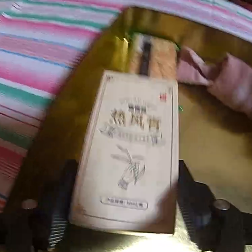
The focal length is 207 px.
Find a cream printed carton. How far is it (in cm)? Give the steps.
Pixel: (129, 156)
Opposite edges: (82, 147), (178, 159)
Size in pixels = sqrt((178 - 82)^2 + (159 - 147)^2) = 97 px
Actual size: about 5.1 cm
Depth = focal length * actual size / size in pixels = 207 * 5.1 / 97 = 10.9 cm
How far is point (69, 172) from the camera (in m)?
0.097
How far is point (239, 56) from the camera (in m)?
0.218
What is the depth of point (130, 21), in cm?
22.2
